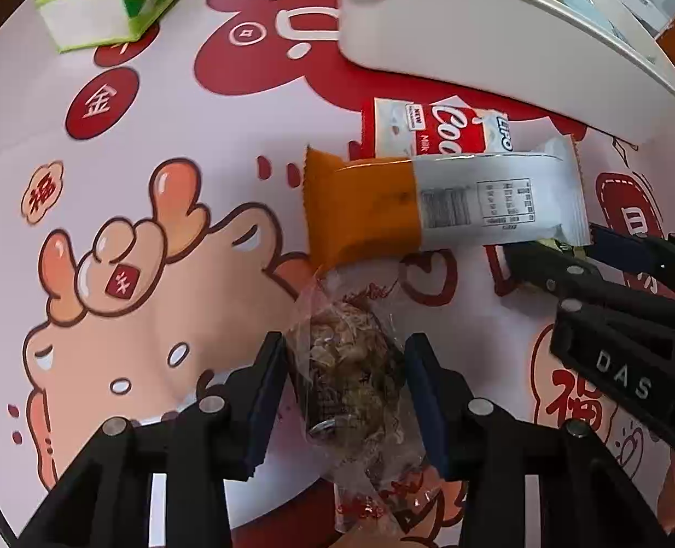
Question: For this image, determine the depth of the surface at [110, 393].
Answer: The depth is 11.4 centimeters.

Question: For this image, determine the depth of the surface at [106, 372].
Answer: The depth is 11.6 centimeters.

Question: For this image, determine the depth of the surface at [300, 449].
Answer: The depth is 12.0 centimeters.

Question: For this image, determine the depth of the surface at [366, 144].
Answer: The depth is 16.1 centimeters.

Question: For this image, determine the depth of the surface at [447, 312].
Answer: The depth is 14.3 centimeters.

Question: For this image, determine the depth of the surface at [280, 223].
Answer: The depth is 14.4 centimeters.

